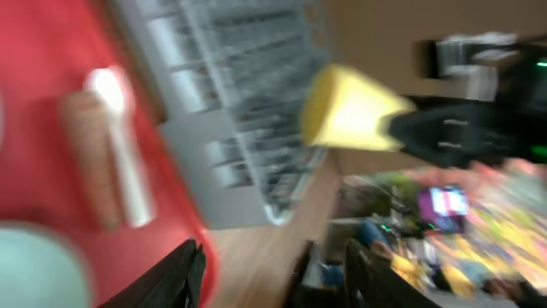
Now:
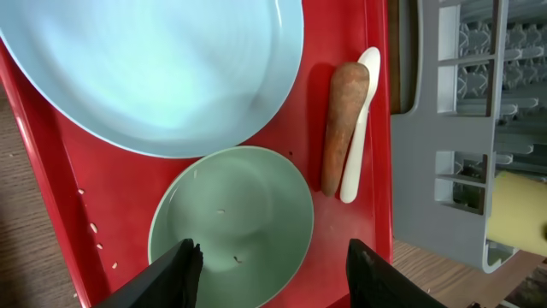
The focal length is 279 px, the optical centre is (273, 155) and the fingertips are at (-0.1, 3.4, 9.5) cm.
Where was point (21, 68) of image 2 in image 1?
out of view
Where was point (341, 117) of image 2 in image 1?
[85, 151]
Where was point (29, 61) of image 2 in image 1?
out of view
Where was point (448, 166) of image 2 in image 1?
[218, 155]
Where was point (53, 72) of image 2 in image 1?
out of view
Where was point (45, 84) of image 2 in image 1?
out of view
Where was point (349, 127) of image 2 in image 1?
[101, 157]
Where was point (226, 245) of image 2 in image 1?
out of view
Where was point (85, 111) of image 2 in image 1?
out of view
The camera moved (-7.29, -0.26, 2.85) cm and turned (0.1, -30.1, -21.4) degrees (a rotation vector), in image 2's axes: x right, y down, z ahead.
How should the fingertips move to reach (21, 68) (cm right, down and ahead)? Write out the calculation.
Same point in image 1: out of view, so can't triangulate
Depth ~ 13.9 cm
Right of the camera ~ -12.7 cm
Down from the camera ~ -4.4 cm
From the fingertips = (right, down, depth) - fingertips = (-12.7, -4.4, 13.9) - (-0.1, 3.4, 9.5) = (-12.6, -7.8, 4.4) cm
Would the fingertips close on that exact spot? no
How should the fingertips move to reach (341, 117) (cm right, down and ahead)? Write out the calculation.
Same point in image 1: (85, 151)
Lens distortion: small
Without the rotation = (85, 151) rotated by (-0.1, 30.1, 21.4) degrees = (263, 120)
Parallax in x = 263 - 341 = -78 px
Pixels from centre = 263 - 273 = -10 px
Depth = (focal length * move right - pixels from centre * move ahead) / parallax = (279 * (-7.29) - (-10) * 2.85) / (-78) = (-2033.91 - (-28.5)) / (-78) = -2005.41 / (-78) = 25.7 cm
Right of the camera = (x - centre x) * depth / focal length = (341 - 273) * 25.7 / 279 = 6.3 cm
Down from the camera = (y - centre y) * depth / focal length = (117 - 155) * 25.7 / 279 = -3.5 cm
From the fingertips = (right, down, depth) - fingertips = (6.3, -3.5, 25.7) - (-0.1, 3.4, 9.5) = (6.4, -6.9, 16.2) cm
Would the fingertips close on that exact spot? no
